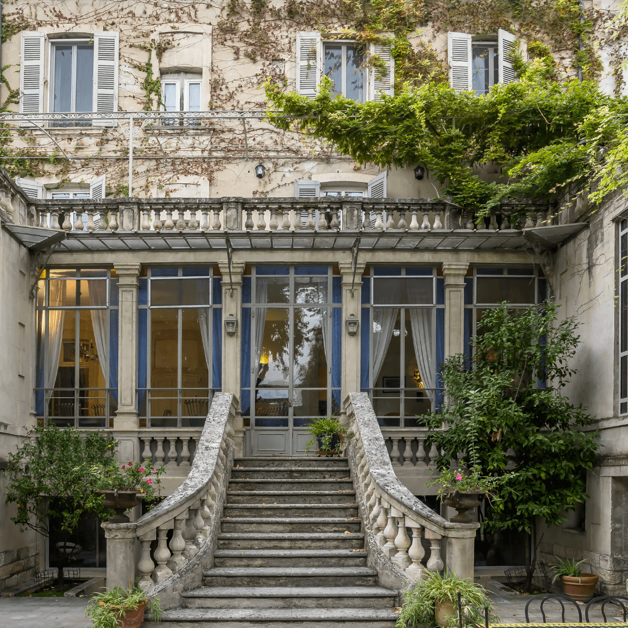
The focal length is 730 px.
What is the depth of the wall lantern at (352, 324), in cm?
1245.3
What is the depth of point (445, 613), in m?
6.973
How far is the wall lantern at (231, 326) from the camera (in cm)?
1239.8
